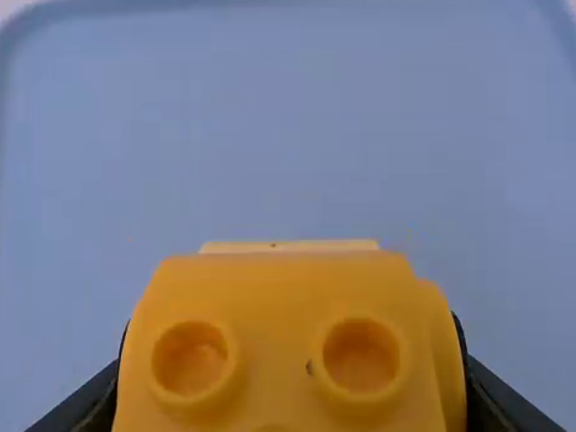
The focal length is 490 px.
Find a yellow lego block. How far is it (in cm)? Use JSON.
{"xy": [277, 308], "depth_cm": 7.6}
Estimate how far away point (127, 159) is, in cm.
20.3
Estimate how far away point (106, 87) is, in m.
0.22
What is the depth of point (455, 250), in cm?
18.8
